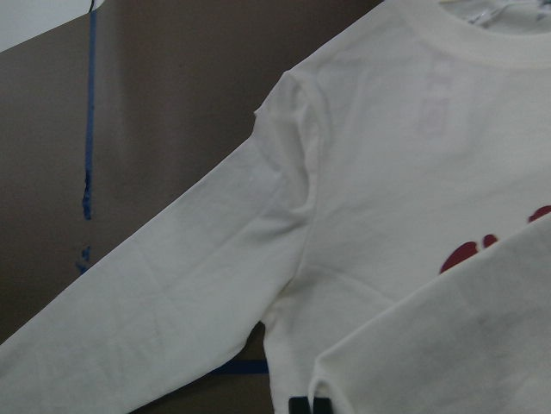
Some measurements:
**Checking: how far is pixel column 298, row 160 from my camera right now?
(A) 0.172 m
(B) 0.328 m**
B

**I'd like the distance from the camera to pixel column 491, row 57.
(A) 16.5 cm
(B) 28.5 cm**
B

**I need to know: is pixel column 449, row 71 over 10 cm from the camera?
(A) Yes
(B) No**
A

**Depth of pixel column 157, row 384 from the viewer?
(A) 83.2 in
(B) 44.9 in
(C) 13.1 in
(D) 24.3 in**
C

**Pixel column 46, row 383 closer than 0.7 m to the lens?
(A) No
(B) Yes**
B

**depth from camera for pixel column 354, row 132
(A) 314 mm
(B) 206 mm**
A

